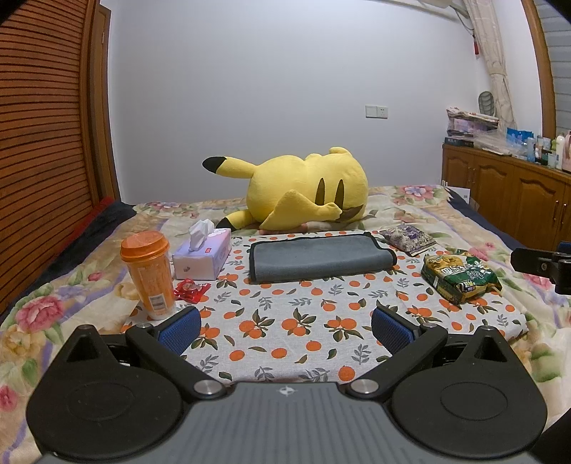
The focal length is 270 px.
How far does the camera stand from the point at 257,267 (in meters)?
0.505

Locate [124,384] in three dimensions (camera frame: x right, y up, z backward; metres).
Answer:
(-0.043, -0.036, -0.053)

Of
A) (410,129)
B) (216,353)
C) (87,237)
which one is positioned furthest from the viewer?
(410,129)

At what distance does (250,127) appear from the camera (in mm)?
1665

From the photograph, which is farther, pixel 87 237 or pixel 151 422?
pixel 87 237

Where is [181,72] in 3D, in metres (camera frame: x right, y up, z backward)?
(-0.740, 1.212, -1.448)

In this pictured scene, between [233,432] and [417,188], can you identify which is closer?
[233,432]

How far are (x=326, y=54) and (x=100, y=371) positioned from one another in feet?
6.549

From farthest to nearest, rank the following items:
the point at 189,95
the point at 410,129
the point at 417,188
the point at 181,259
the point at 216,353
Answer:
the point at 410,129, the point at 189,95, the point at 417,188, the point at 181,259, the point at 216,353

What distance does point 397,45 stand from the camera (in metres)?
1.432

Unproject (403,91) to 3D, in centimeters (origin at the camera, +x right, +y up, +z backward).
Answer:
(85.6, 114.6, -158.7)

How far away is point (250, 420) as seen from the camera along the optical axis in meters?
0.048

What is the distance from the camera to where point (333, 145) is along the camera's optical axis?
68.75 inches

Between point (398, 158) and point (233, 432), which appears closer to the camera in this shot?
point (233, 432)

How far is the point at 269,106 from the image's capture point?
1611 millimetres

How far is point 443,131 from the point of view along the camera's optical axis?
5.595 ft

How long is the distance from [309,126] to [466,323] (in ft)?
5.409

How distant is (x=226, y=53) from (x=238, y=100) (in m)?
0.381

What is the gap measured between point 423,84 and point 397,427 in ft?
7.296

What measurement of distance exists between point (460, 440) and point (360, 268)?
496 mm

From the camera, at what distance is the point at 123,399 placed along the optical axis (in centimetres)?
4.7

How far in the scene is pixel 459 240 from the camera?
2.199ft

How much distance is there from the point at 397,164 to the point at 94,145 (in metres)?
1.893
